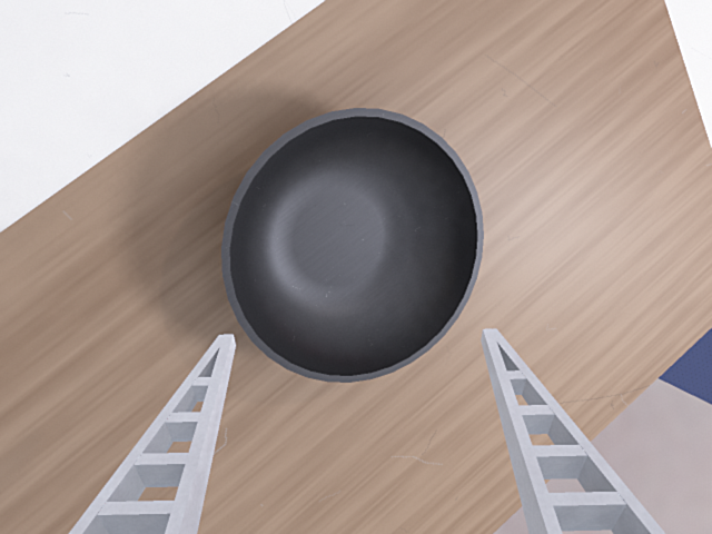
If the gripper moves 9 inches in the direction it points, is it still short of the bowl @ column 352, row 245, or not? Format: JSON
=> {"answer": false}
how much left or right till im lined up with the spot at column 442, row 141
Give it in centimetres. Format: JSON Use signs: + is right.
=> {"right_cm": 3.5}
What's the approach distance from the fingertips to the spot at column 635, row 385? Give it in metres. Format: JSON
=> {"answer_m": 0.124}
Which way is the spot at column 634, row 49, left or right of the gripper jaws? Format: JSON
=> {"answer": "right"}
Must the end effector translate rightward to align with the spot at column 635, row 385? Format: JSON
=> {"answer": true}
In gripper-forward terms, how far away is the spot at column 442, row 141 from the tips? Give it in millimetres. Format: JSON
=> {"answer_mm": 103}
